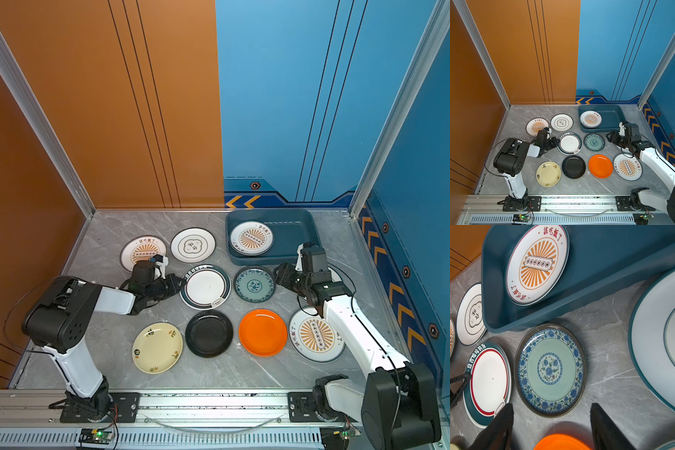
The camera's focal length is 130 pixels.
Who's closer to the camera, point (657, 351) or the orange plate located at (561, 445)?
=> Point (657, 351).
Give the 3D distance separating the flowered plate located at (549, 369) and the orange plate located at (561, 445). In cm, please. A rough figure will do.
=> About 11 cm.
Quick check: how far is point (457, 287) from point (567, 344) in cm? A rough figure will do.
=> About 51 cm.
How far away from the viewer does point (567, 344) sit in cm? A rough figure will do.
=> About 24 cm.
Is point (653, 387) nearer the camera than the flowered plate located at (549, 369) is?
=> Yes.
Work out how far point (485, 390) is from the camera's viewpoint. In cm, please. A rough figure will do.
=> About 33 cm.
